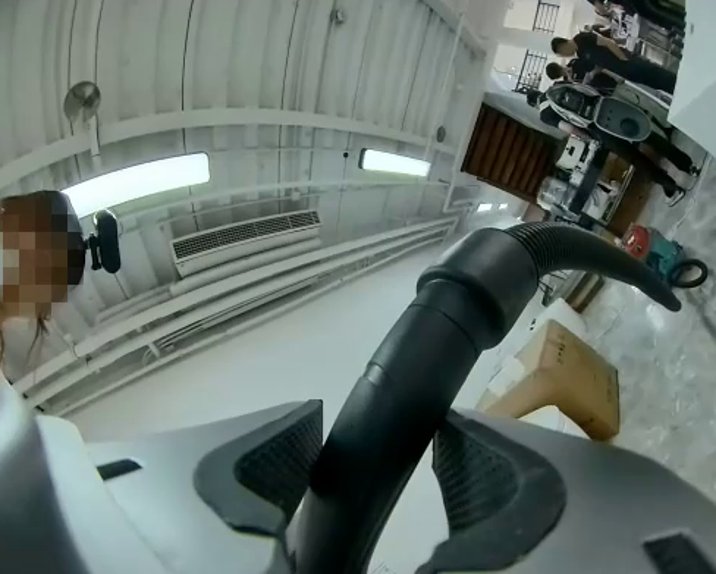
the spot at pixel (471,376) depth (m): 1.81
depth reading for the spot at pixel (176,328) (m): 1.47
depth of the spot at pixel (346,251) (m): 2.58
closer one (the spot at pixel (302,209), the spot at pixel (461,181)): spot at pixel (302,209)
farther from lens, the spot at pixel (399,200) or the spot at pixel (383,320): spot at pixel (399,200)
d(the spot at pixel (346,251), the spot at pixel (461,181)) (m): 2.81
